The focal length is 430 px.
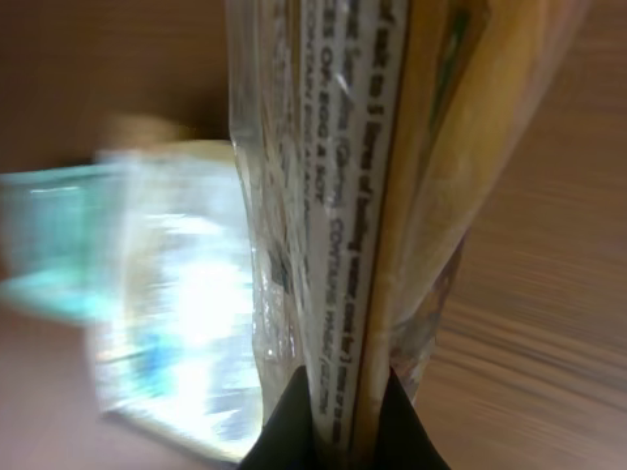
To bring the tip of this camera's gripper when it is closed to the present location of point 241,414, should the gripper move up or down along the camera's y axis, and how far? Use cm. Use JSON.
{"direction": "down", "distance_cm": 8.0}

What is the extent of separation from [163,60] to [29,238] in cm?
18.2

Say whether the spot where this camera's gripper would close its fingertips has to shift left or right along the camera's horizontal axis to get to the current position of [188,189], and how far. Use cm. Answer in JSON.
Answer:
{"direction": "left", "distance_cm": 8.3}

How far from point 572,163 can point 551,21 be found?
75 millimetres

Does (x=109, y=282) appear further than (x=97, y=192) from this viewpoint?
No

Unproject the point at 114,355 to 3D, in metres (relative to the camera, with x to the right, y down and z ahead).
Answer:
(-0.141, 0.086, 0.311)

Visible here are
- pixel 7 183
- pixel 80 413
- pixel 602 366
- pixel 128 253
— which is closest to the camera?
pixel 602 366

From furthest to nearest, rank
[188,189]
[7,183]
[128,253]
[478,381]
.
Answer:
[7,183], [128,253], [188,189], [478,381]

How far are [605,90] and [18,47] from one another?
0.501 m

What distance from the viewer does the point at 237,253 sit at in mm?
254

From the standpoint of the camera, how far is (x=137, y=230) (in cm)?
29.3

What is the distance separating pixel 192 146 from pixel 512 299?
8.31 inches

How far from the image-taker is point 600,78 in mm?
201

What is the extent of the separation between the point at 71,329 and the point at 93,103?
0.205 meters

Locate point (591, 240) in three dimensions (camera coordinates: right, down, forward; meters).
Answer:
(0.141, 0.003, 0.205)

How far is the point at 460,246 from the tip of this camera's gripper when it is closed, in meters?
0.164

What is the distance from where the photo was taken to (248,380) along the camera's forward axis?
26.7 cm

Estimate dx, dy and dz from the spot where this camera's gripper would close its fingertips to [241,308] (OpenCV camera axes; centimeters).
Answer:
(-4.9, 1.0, 16.5)

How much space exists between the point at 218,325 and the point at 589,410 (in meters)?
0.212

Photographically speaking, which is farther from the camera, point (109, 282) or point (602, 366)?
point (109, 282)

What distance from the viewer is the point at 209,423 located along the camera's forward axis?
11.09 inches

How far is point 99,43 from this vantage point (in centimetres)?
37.4

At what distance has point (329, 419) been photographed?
69 mm

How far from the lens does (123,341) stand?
1.001 feet

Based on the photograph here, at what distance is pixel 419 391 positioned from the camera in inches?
9.80

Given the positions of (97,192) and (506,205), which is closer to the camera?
(506,205)

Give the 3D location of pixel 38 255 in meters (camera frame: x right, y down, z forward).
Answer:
(-0.218, 0.016, 0.352)
